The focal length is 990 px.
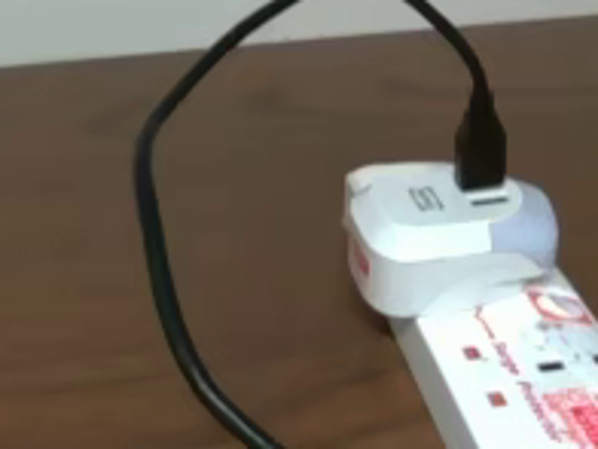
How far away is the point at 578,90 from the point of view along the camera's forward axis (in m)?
0.558

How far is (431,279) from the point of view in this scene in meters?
0.348

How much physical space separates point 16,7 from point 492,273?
14.26 inches

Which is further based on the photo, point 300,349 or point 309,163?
point 309,163

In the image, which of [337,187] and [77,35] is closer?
[337,187]

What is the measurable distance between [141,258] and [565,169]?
0.209 meters

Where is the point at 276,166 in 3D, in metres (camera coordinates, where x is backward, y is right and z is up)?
(-0.487, -0.013, 0.028)

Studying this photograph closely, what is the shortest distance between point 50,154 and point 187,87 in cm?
9.6

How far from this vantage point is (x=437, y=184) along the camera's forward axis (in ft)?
1.182

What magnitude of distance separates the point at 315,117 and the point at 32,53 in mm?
195

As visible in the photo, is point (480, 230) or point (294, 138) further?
point (294, 138)

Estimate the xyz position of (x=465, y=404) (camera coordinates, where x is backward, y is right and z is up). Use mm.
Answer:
(-319, 50, -56)

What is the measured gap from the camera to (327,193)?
0.465 metres

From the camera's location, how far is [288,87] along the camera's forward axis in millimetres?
563

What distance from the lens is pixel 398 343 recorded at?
0.376m

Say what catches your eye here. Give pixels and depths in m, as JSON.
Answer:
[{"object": "white adapter", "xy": [416, 227], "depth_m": 0.344}, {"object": "socket", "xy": [544, 410], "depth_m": 0.315}]

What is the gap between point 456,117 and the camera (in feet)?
1.726

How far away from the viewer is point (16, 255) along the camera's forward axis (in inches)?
16.69
